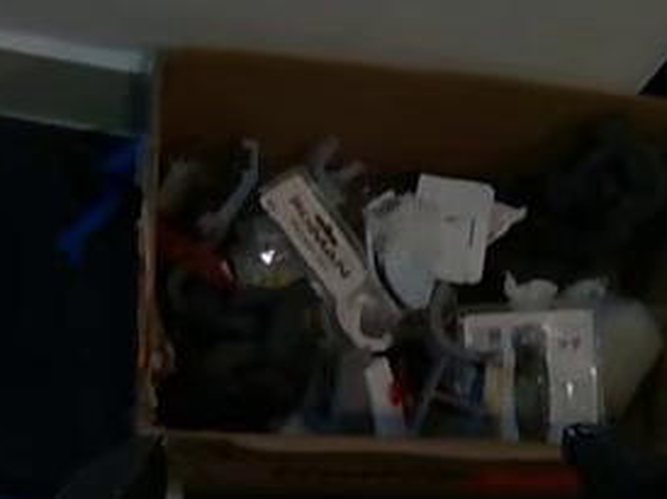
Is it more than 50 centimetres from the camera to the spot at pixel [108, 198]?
yep

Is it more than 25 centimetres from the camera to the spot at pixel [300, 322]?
yep

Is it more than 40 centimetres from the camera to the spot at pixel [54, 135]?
yep

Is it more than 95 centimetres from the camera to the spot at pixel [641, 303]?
nope

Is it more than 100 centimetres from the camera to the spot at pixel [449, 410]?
nope

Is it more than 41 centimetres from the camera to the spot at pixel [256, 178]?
yep

